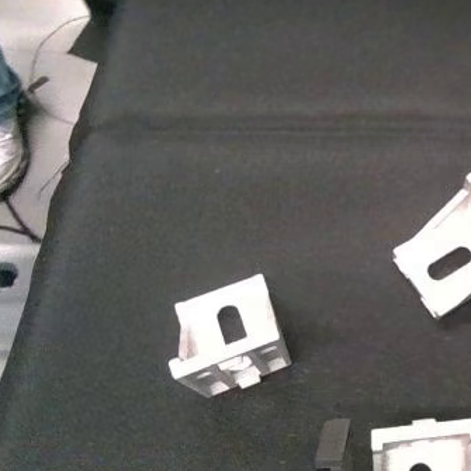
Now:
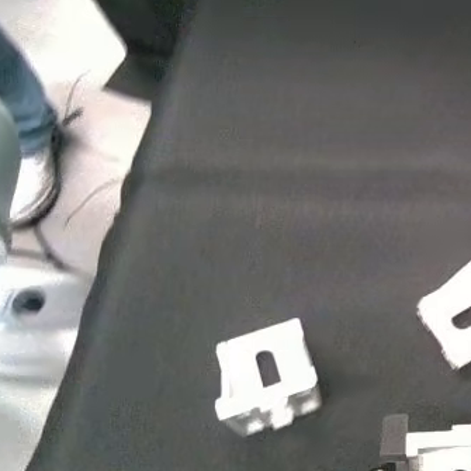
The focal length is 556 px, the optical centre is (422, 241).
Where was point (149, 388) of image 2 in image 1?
[104, 352]
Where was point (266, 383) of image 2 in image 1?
[229, 339]
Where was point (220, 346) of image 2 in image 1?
[178, 305]
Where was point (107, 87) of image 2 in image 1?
[73, 51]
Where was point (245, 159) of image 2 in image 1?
[201, 104]
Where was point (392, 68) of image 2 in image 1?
[360, 2]
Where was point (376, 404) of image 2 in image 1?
[350, 359]
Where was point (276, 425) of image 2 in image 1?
[242, 384]
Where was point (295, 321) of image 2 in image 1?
[259, 277]
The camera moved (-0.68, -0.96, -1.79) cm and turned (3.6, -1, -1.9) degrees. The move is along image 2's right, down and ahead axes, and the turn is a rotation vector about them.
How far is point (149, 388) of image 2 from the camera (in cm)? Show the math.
In image 1: (104, 352)
Lens distortion: small
Corrected for the turn = (104, 352) rotated by (-3.6, 1, 1.9) degrees = (108, 377)
Parallax in x = 108 - 149 = -41 px
Pixels from centre = 108 - 422 = -314 px
Depth = (focal length * move right - pixels from centre * move ahead) / parallax = (556 * (-0.68) - (-314) * (-1.79)) / (-41) = (-378.08 - 562.06) / (-41) = -940.14 / (-41) = 22.9 cm
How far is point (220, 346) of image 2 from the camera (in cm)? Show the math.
In image 1: (178, 305)
Lens distortion: small
Corrected for the turn = (178, 305) rotated by (-3.6, 1, 1.9) degrees = (185, 332)
Parallax in x = 185 - 220 = -35 px
Pixels from centre = 185 - 422 = -237 px
Depth = (focal length * move right - pixels from centre * move ahead) / parallax = (556 * (-0.68) - (-237) * (-1.79)) / (-35) = (-378.08 - 424.23) / (-35) = -802.31 / (-35) = 22.9 cm
